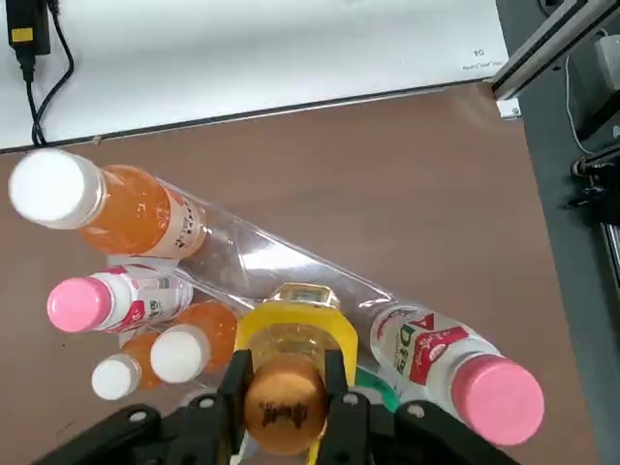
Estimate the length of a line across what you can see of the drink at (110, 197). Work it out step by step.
Real size ≈ 5.8 cm
Edge pixels: (90, 244), (125, 166)
Apparent size = √((125 − 90)² + (244 − 166)²) = 85 px
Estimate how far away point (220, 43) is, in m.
0.613
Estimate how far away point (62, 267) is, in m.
0.565
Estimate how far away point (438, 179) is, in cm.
59.1
